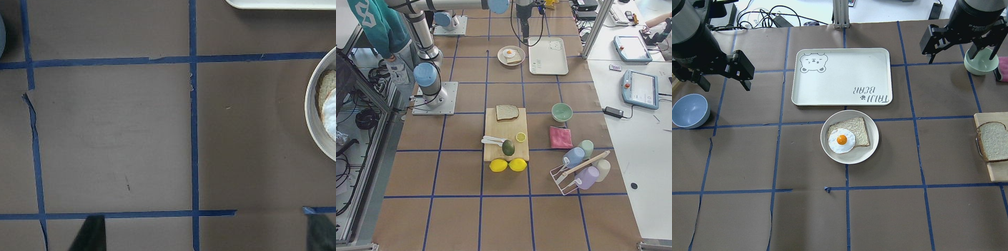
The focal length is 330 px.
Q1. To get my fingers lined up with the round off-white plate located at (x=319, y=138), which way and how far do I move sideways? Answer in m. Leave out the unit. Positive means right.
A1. +0.188

